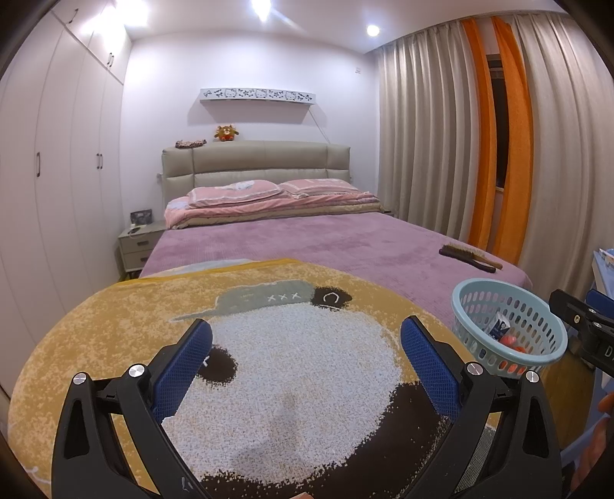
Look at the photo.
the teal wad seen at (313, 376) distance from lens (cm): Not found.
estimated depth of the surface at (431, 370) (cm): 7
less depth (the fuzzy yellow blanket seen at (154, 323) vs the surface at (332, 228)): fuzzy yellow blanket seen at (154, 323)
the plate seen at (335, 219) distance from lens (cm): Plate not found.
